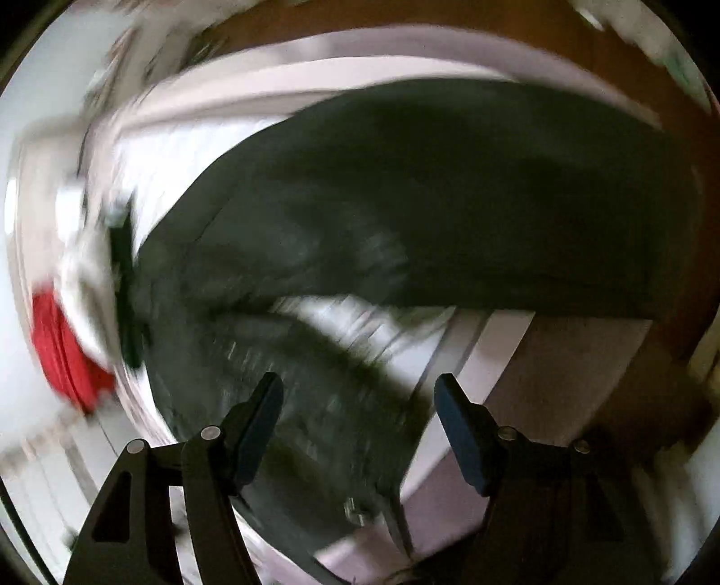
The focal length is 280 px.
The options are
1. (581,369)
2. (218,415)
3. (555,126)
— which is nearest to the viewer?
(555,126)

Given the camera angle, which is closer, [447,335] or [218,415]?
[447,335]

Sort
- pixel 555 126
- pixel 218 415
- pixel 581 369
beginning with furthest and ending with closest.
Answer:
1. pixel 218 415
2. pixel 581 369
3. pixel 555 126

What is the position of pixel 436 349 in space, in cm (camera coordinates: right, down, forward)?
(5.9, 3.0, 18.8)

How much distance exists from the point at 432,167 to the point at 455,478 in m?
0.26

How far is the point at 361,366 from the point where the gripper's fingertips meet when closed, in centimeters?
8.6

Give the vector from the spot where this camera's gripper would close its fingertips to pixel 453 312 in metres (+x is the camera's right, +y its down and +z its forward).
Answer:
(0.066, -0.034, 0.046)

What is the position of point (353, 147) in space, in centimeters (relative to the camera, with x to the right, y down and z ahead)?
(0.1, -10.9, 16.7)

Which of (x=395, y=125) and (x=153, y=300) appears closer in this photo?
(x=395, y=125)

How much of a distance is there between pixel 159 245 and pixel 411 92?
0.35 m

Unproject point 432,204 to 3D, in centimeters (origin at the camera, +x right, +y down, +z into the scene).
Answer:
(4.9, -6.2, 15.5)

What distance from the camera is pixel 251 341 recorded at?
257 millimetres

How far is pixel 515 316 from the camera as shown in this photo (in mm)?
158

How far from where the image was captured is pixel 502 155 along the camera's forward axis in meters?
0.13

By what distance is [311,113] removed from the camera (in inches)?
6.83

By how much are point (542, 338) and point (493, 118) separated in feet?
0.49

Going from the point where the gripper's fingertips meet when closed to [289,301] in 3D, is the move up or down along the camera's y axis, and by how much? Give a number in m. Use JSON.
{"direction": "up", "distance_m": 0.042}

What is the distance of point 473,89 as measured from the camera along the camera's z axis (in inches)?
4.94

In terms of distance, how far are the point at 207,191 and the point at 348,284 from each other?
189 mm

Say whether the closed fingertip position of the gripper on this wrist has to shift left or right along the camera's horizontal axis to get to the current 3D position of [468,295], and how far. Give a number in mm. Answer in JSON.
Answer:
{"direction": "right", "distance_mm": 72}

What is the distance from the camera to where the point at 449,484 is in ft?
0.72

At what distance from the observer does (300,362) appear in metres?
0.23

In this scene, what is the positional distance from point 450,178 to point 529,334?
0.378 ft

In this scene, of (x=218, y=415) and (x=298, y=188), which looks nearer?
(x=298, y=188)

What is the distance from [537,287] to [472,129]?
0.347ft

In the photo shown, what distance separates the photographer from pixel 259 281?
23.2cm

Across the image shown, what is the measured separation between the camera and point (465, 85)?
0.415ft
